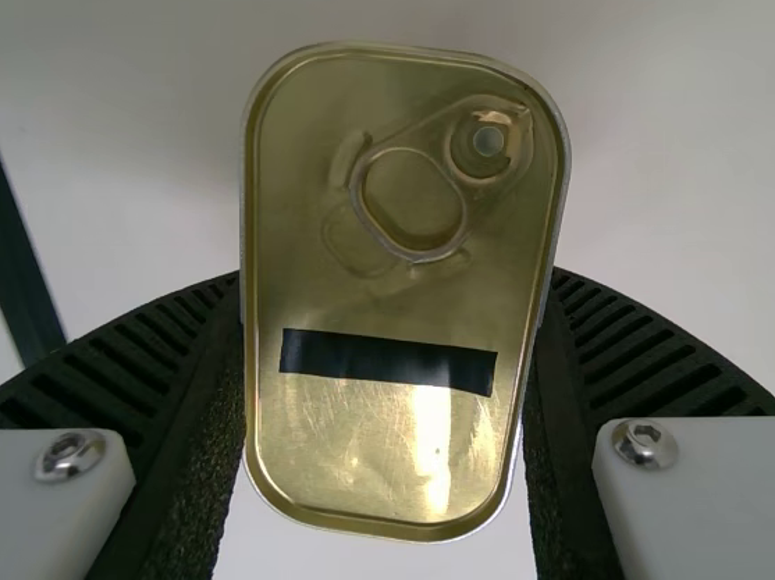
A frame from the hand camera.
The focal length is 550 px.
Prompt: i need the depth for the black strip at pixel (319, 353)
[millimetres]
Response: It's roughly 96 mm from the lens.

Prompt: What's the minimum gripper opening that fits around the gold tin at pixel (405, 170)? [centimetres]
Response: 5.2 cm wide.

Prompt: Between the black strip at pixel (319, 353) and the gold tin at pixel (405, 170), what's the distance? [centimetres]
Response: Estimated: 3.6 cm.

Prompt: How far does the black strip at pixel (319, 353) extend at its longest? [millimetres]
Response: It's 37 mm long.

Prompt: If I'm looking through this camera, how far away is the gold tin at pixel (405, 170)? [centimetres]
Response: Its depth is about 9.0 cm.

